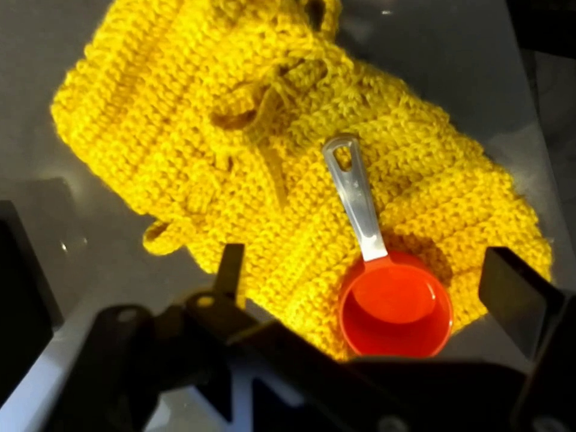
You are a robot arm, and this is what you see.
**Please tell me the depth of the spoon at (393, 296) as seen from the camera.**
Depth: 27.5cm.

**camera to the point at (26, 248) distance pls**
29.9cm from the camera.

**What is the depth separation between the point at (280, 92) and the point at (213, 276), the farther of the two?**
By about 8.4cm.

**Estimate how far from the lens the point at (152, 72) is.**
Around 23.0cm.

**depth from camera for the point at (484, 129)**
About 25.4cm.

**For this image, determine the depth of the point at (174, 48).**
It's about 22.5cm away.

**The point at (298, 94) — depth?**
That's 22.4cm.

